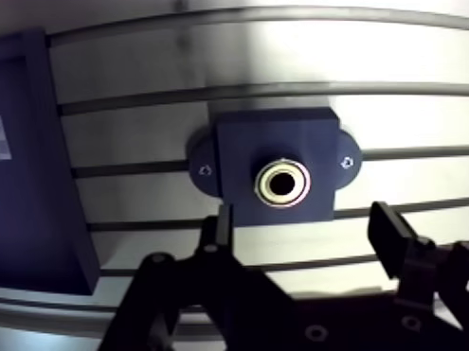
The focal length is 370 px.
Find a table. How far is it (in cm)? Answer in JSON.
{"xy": [447, 119], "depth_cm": 23.8}
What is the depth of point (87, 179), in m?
0.257
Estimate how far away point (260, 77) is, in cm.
22.3
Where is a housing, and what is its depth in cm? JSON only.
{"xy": [276, 137], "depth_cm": 21.7}
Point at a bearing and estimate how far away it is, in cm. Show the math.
Position in the image: (262, 184)
Edge pixels: (263, 202), (302, 164)
Size in the image = √((302 − 263)² + (202 − 164)²) = 54 px
True size ≈ 3.4 cm
Depth = focal length × true size ÷ size in the image = 370 × 3.4 ÷ 54 = 23.3 cm
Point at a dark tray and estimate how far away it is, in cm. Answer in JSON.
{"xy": [1, 214], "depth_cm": 26.2}
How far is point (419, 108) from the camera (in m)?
0.234
